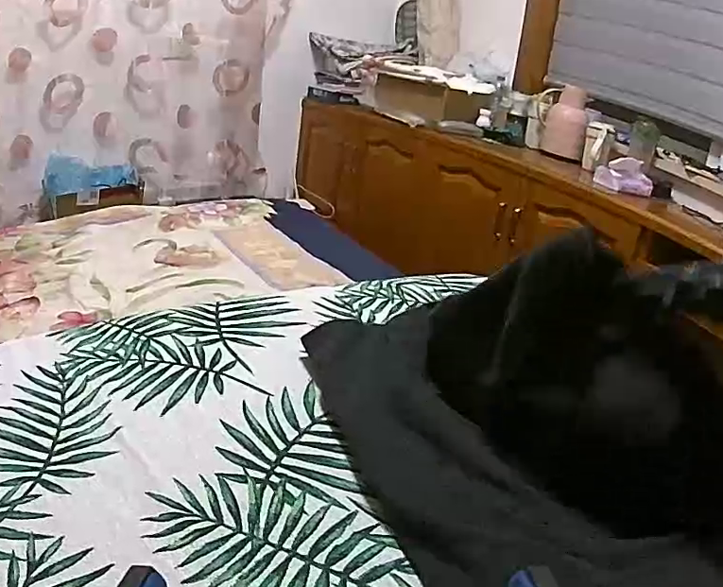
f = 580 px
Question: Not the pixel distance, the real one: how far is point (182, 34) from point (540, 38)? Give it in centimeters. Leave out the unit.
Answer: 125

Question: Which is nearest the camera out of point (402, 486) and point (305, 388)?
Answer: point (402, 486)

Question: the depth at point (180, 364)? Give it in centimeters. Leave out the unit.
Answer: 33

Question: Give me the depth of point (182, 34). Give it in centimeters. Leave out the unit.
Answer: 194

Question: Are the camera and point (540, 38) separated by more than 260 cm? Yes or no?
Answer: no

